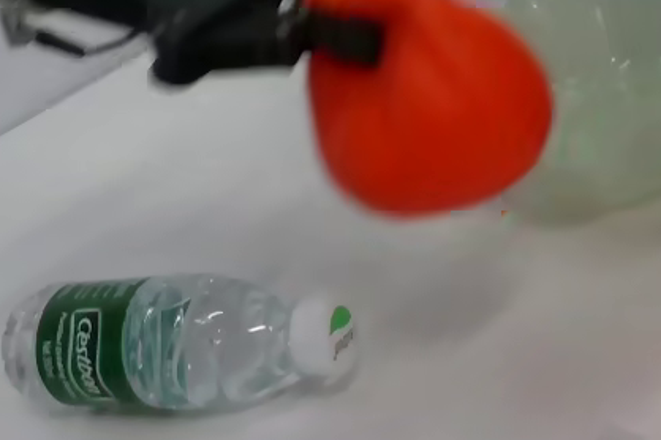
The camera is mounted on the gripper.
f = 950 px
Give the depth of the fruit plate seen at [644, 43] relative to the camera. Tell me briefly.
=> The depth of the fruit plate seen at [644, 43] is 56.5 centimeters.
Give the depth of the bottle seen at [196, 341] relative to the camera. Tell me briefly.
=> The depth of the bottle seen at [196, 341] is 41.4 centimeters.
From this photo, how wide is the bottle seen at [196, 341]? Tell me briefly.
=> The physical width of the bottle seen at [196, 341] comes out to 5.8 centimeters.
